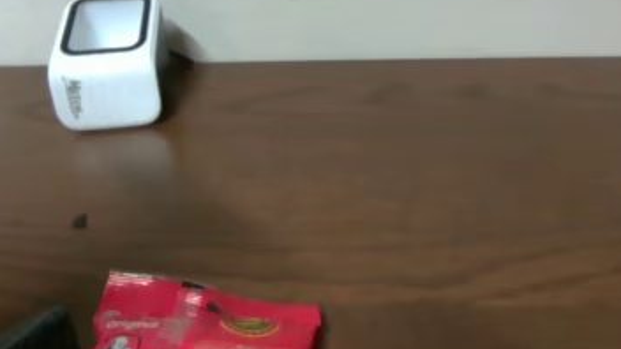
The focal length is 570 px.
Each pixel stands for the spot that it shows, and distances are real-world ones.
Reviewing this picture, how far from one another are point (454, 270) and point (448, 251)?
0.058 ft

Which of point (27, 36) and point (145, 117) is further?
point (27, 36)

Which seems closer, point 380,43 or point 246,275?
point 246,275

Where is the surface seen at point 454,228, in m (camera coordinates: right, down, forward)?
(0.094, 0.035, 0.368)

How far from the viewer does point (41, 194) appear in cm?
43.6

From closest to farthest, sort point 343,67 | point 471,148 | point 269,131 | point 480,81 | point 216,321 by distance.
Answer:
point 216,321 < point 471,148 < point 269,131 < point 480,81 < point 343,67

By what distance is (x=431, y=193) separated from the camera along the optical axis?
401 mm

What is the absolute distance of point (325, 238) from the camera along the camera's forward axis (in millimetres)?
371

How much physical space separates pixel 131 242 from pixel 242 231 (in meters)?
0.071

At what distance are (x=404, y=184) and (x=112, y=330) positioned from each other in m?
0.221

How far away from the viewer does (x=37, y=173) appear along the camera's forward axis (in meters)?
0.462

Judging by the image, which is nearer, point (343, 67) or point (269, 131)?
point (269, 131)

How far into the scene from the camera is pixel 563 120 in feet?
1.551

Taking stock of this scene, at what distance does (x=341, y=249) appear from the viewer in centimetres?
36.1

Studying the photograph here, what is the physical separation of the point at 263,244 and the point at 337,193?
7.0 centimetres

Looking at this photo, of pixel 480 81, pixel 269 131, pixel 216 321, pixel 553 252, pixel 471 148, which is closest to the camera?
pixel 216 321

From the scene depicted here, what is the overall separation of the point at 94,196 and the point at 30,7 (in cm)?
29.6

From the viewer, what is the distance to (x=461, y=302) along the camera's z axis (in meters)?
0.316

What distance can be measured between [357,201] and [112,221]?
0.167 meters

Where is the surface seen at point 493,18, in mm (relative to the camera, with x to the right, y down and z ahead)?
(188, -160, 566)

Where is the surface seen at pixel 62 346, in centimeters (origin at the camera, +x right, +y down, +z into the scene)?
(-3.9, 2.7, 9.4)

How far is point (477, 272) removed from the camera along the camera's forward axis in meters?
0.333

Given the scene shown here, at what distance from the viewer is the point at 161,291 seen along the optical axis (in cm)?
30.7
